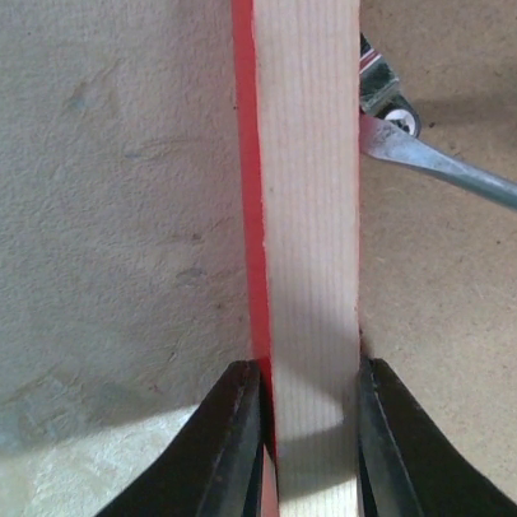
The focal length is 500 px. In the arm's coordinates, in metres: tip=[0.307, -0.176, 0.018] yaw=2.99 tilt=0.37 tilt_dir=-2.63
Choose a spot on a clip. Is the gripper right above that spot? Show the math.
Clip: pixel (386, 97)
Spot straight below the gripper: (310, 389)
Gap right in the picture: about 0.013 m
Gap up in the picture: about 0.054 m
Picture right, in the arm's axes = (cos(yaw), sin(yaw)) = (cos(2.99), sin(2.99)) = (-0.989, 0.151)
Picture up, in the arm's axes = (-sin(yaw), cos(yaw)) = (-0.151, -0.989)
Move = gap right * picture right + gap up * picture up = 0.013 * (-0.989, 0.151) + 0.054 * (-0.151, -0.989) = (-0.021, -0.051) m
Target = tip + move = (0.307, -0.176) + (-0.021, -0.051) = (0.286, -0.227) m
Length of the move = sqrt((-0.021)^2 + (-0.051)^2) = 0.055 m
Lined up (within 0.02 m)? 0.055 >= 0.02, so no
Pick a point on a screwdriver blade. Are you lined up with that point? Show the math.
Screwdriver blade: pixel (507, 194)
Spot straight below the gripper: (310, 389)
Gap right in the picture: about 0.036 m
Gap up in the picture: about 0.037 m
Picture right, in the arm's axes = (cos(yaw), sin(yaw)) = (cos(2.99), sin(2.99)) = (-0.989, 0.151)
Picture up, in the arm's axes = (-sin(yaw), cos(yaw)) = (-0.151, -0.989)
Move = gap right * picture right + gap up * picture up = 0.036 * (-0.989, 0.151) + 0.037 * (-0.151, -0.989) = (-0.041, -0.031) m
Target = tip + move = (0.307, -0.176) + (-0.041, -0.031) = (0.266, -0.207) m
Length of the move = sqrt((-0.041)^2 + (-0.031)^2) = 0.051 m
Lined up (within 0.02 m)? 0.051 >= 0.02, so no
